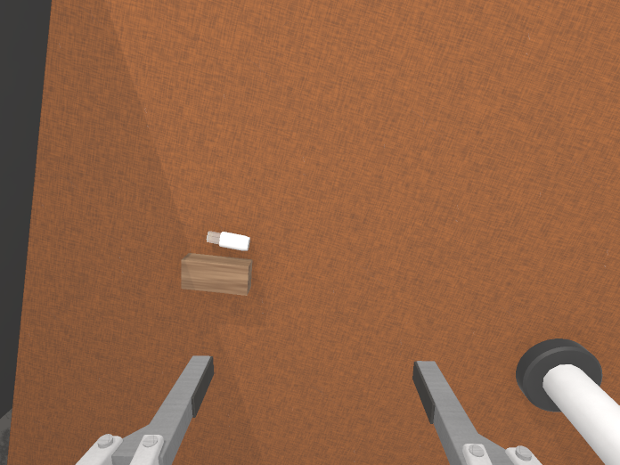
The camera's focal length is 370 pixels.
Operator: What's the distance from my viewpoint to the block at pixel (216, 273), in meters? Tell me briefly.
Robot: About 0.416 m.
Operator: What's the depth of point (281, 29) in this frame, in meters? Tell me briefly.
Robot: Somewhere near 0.369 m.
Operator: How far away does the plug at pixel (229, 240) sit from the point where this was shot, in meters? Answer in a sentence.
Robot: It's roughly 0.416 m from the lens.
